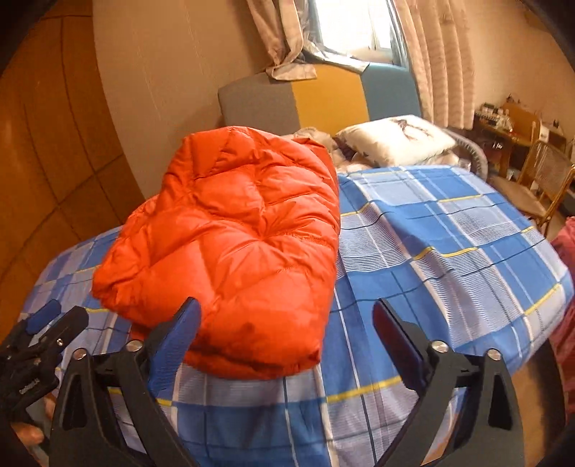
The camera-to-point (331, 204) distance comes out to 283 mm.
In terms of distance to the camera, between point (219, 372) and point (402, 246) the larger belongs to point (402, 246).
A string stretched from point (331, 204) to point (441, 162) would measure 924 mm.
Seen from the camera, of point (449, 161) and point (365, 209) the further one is point (449, 161).
